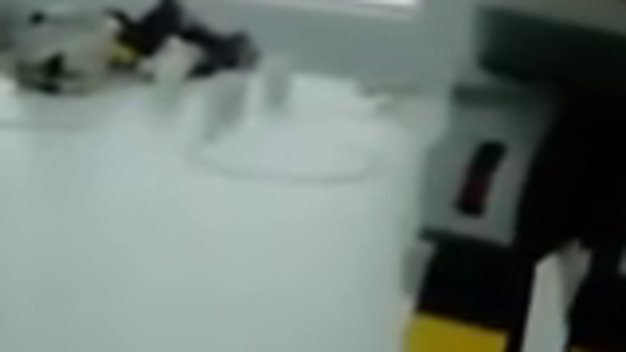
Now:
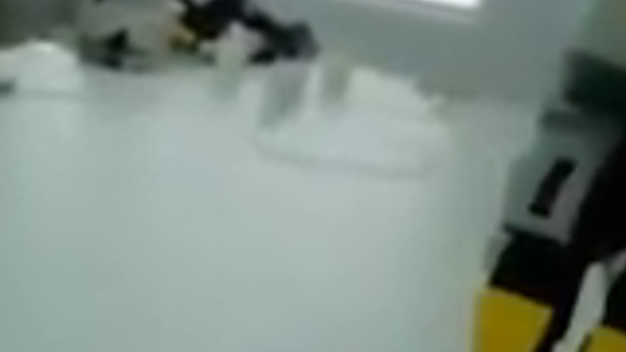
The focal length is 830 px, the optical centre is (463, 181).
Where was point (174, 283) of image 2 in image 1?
[122, 312]
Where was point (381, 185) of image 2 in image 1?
[329, 193]
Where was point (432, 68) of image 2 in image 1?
[373, 68]
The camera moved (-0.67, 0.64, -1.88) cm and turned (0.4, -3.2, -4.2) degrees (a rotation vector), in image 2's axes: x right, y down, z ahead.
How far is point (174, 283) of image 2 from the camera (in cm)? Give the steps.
In image 1: (122, 312)
Lens distortion: too large to triangulate
Depth ≈ 69.1 cm
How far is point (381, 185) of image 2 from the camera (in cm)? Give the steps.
In image 1: (329, 193)
Lens distortion: small
Corrected for the turn = (329, 193) rotated by (-0.4, 3.2, 4.2) degrees = (375, 191)
Shift in x = 375 - 381 = -6 px, too small to triangulate
Depth ≈ 111.7 cm
